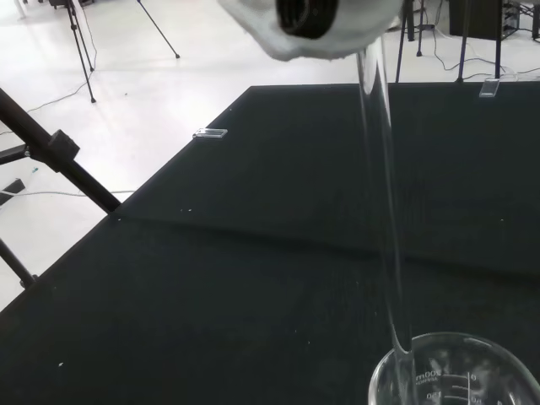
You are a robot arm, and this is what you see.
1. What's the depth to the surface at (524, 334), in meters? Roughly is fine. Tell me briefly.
From the lens, the surface at (524, 334) is about 0.3 meters away.
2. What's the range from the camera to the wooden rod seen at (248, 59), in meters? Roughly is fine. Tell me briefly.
I can't tell, because I don't see any wooden rod.
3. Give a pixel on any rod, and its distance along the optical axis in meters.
(384, 202), 0.5 meters
